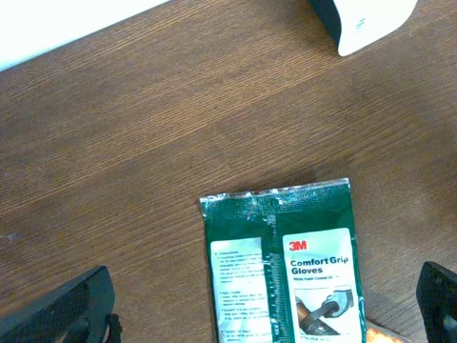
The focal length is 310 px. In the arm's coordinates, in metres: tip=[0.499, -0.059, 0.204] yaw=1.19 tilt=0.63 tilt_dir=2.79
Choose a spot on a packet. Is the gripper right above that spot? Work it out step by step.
Packet: at (280, 232)
Spot straight below the gripper: (270, 244)
Offset right in the picture: about 0.009 m
Offset up in the picture: about 0.012 m
Picture right, in the arm's axes = (cos(yaw), sin(yaw)) = (cos(1.19), sin(1.19)) = (0.372, 0.928)
Picture up, in the arm's axes = (-sin(yaw), cos(yaw)) = (-0.928, 0.372)
Move = offset right * picture right + offset up * picture up = 0.009 * (0.372, 0.928) + 0.012 * (-0.928, 0.372) = (-0.008, 0.013) m
New position = tip + move = (0.499, -0.059) + (-0.008, 0.013) = (0.491, -0.046) m
Distance to move = sqrt((-0.008)^2 + 0.013^2) = 0.015 m
Lined up (within 0.02 m)? 0.015 < 0.02, so yes
